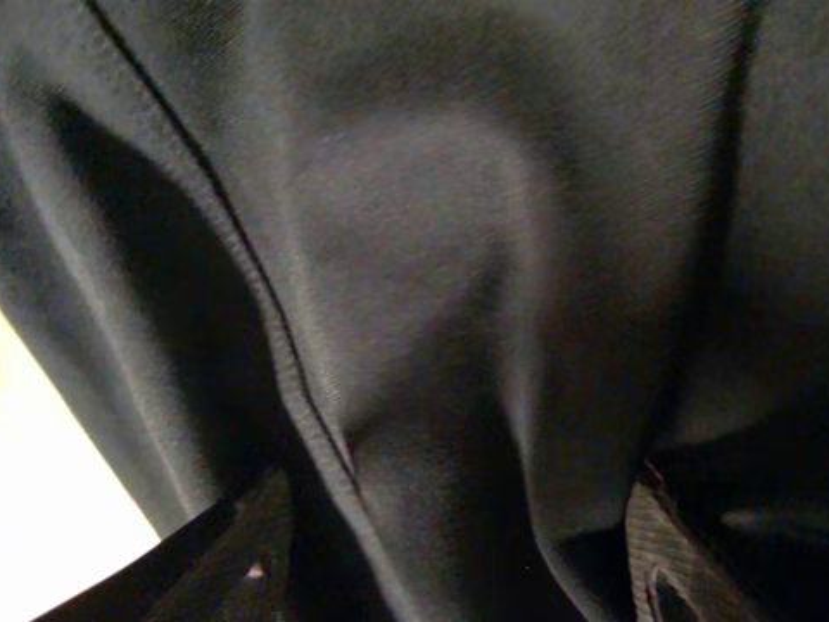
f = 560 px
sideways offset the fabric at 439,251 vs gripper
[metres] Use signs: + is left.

+0.003

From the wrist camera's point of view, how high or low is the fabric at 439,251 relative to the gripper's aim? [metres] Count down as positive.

-0.041

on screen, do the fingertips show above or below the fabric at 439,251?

below

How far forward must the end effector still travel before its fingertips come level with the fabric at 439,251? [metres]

0.016

